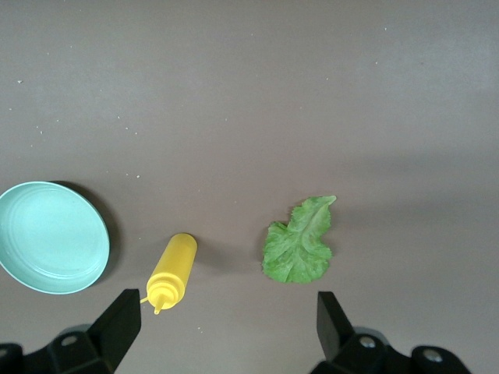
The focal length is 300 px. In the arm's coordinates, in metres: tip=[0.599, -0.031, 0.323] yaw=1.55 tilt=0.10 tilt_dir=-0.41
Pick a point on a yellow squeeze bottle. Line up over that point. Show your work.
Yellow squeeze bottle: at (167, 284)
Going straight down, the gripper lands at: (250, 182)
Error right in the picture ≈ -0.095 m
Error up in the picture ≈ -0.092 m
Picture right, in the arm's axes = (cos(yaw), sin(yaw)) = (cos(1.55), sin(1.55)) = (0.021, 1.000)
Picture up, in the arm's axes = (-sin(yaw), cos(yaw)) = (-1.000, 0.021)
Move = error right × picture right + error up × picture up = -0.095 × (0.021, 1.000) + (-0.092) × (-1.000, 0.021) = (0.090, -0.097) m
Target = tip + move = (0.599, -0.031) + (0.090, -0.097) = (0.689, -0.128) m
Distance to move = √(0.090² + (-0.097)²) = 0.132 m
Lined up before moving (within 0.02 m)? 0.132 ≥ 0.02, so no
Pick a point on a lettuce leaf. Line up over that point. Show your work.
Lettuce leaf: at (297, 257)
Going straight down, the gripper lands at: (250, 182)
Error right in the picture ≈ 0.077 m
Error up in the picture ≈ -0.126 m
Picture right, in the arm's axes = (cos(yaw), sin(yaw)) = (cos(1.55), sin(1.55)) = (0.021, 1.000)
Picture up, in the arm's axes = (-sin(yaw), cos(yaw)) = (-1.000, 0.021)
Move = error right × picture right + error up × picture up = 0.077 × (0.021, 1.000) + (-0.126) × (-1.000, 0.021) = (0.128, 0.074) m
Target = tip + move = (0.599, -0.031) + (0.128, 0.074) = (0.727, 0.043) m
Distance to move = √(0.128² + 0.074²) = 0.148 m
Lined up before moving (within 0.02 m)? 0.148 ≥ 0.02, so no
